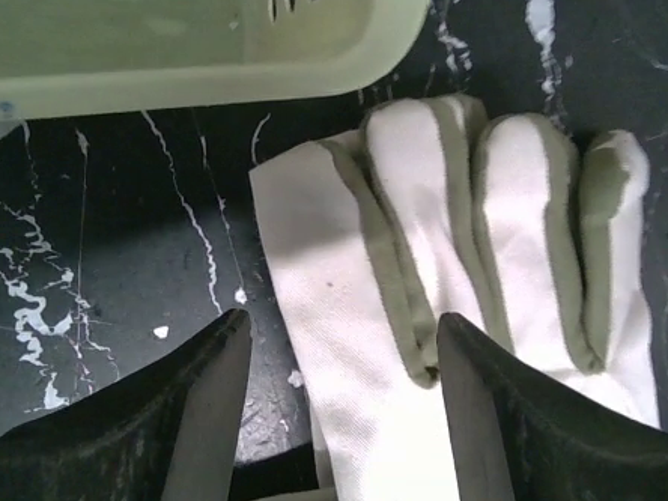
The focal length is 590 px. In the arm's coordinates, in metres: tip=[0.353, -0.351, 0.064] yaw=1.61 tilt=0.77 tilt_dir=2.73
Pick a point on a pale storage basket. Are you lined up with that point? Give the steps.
Pale storage basket: at (35, 0)
Going straight down, the gripper lands at: (312, 299)
Offset right in the image ≈ -0.067 m
Offset up in the image ≈ 0.081 m
Image right, in the arm's axes = (cos(yaw), sin(yaw)) = (cos(1.61), sin(1.61)) = (-0.039, 0.999)
Image up, in the arm's axes = (-sin(yaw), cos(yaw)) = (-0.999, -0.039)
Move = offset right × image right + offset up × image up = -0.067 × (-0.039, 0.999) + 0.081 × (-0.999, -0.039) = (-0.078, -0.070) m
Target = tip + move = (0.353, -0.351) + (-0.078, -0.070) = (0.275, -0.421) m
Distance to move = √((-0.078)² + (-0.070)²) = 0.105 m
Lined up (within 0.02 m)? 0.105 ≥ 0.02, so no
